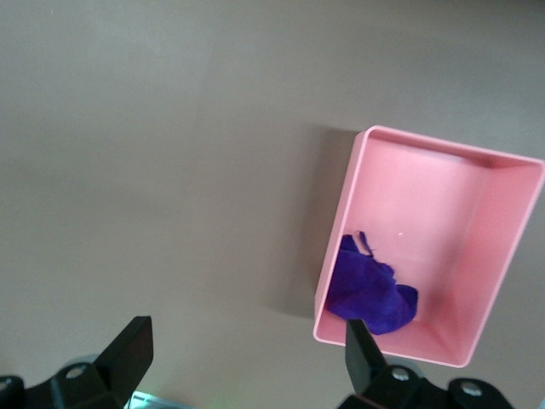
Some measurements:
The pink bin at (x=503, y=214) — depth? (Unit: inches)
I'd estimate 18.8 in.
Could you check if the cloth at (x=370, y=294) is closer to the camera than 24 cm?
no
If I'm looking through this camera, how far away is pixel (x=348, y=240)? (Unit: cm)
About 55.4 cm.
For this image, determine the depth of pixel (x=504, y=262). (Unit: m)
Its depth is about 0.457 m.
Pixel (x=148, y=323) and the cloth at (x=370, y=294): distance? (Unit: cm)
About 44.6 cm apart.
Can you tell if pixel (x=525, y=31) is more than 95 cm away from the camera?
no
